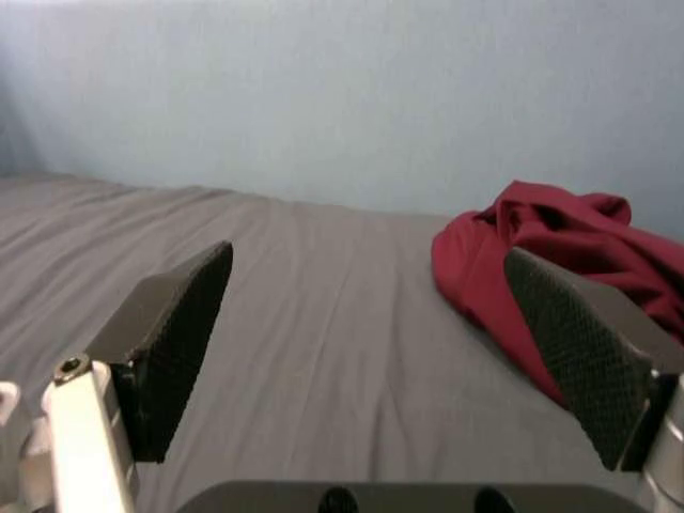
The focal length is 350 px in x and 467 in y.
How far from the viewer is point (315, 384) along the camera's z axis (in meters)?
0.343

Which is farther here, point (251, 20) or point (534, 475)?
point (251, 20)

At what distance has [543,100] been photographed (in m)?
0.644

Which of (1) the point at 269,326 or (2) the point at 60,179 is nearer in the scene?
(1) the point at 269,326

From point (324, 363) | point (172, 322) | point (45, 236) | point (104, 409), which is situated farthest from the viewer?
point (45, 236)

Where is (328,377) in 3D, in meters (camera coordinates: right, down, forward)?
(-0.010, 0.090, 0.348)

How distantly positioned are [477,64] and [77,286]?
0.705 meters

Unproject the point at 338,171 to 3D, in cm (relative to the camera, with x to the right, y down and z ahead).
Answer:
(-0.2, -14.2, 77.2)

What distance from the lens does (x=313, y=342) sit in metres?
0.383

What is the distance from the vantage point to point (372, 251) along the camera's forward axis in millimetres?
522

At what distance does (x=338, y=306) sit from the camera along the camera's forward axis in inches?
16.83

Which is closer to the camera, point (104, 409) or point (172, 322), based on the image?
point (104, 409)

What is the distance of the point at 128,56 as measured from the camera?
0.818 metres

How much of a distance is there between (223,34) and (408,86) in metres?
0.406

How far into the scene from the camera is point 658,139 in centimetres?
61.7

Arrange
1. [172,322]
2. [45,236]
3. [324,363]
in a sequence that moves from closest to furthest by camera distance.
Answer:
[172,322] → [324,363] → [45,236]

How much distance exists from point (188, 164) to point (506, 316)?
30.25 inches

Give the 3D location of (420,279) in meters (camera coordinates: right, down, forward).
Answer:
(0.107, 0.022, 0.460)

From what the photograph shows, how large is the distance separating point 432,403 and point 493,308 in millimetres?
103

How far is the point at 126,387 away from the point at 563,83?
0.761 metres

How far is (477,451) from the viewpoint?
0.291 m

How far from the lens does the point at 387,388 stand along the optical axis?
13.31 inches

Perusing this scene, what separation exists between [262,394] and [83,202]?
584mm
